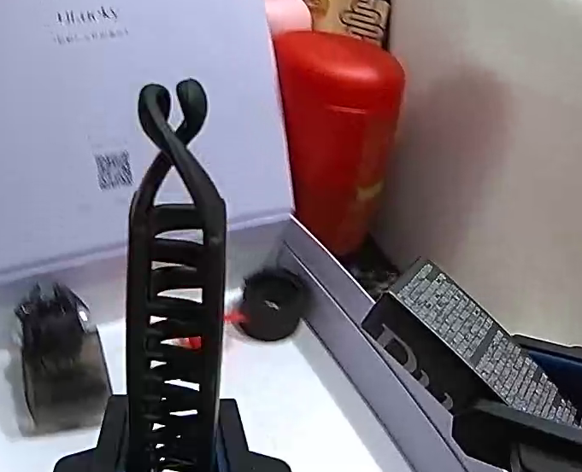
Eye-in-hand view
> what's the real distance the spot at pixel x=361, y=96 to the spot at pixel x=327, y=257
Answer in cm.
Approx. 10.1 cm.
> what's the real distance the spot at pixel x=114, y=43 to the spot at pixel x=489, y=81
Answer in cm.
Approx. 22.0 cm.
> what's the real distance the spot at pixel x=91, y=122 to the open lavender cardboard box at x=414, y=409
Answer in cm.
Approx. 23.1 cm.
